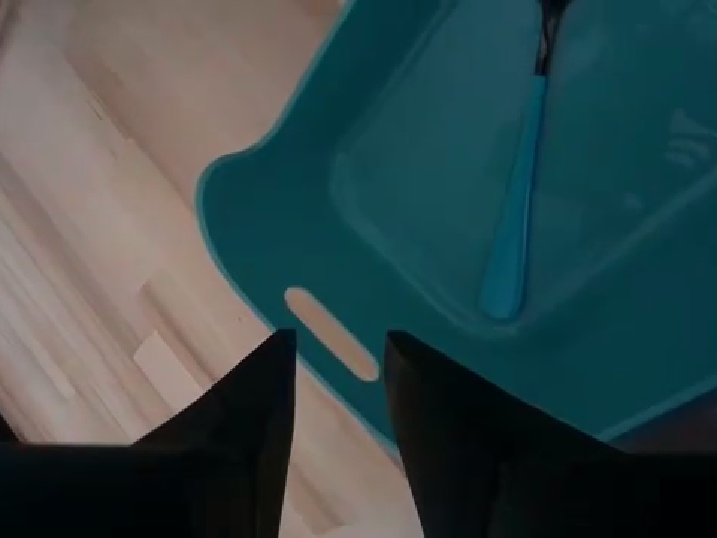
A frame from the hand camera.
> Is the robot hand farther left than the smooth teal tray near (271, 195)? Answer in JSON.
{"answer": false}
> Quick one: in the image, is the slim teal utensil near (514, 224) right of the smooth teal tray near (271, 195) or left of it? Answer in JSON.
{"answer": "right"}
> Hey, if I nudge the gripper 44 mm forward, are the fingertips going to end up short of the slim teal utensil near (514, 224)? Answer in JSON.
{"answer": true}
